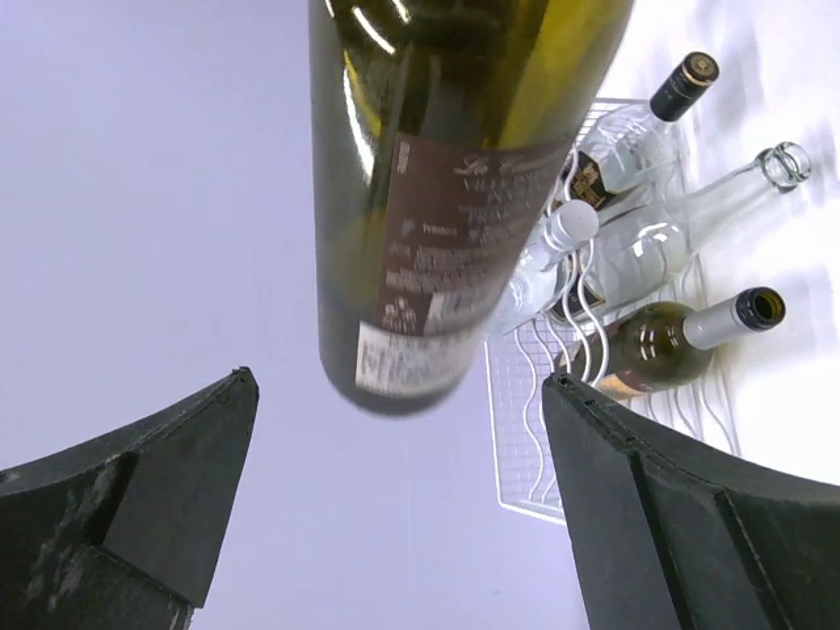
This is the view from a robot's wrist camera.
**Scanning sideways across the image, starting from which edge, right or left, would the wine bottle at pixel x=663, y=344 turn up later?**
Left

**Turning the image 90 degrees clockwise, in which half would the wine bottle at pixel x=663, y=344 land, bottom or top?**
Bottom

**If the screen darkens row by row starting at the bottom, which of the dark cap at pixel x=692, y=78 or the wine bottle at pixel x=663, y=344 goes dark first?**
The wine bottle

